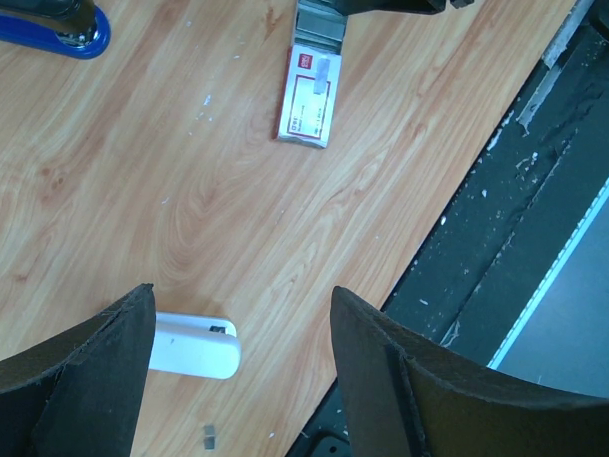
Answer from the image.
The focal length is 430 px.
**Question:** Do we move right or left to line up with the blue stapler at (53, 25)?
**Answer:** Left.

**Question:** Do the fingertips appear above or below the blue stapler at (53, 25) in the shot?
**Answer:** Below.

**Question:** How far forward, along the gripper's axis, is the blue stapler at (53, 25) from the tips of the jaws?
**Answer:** 176 mm.

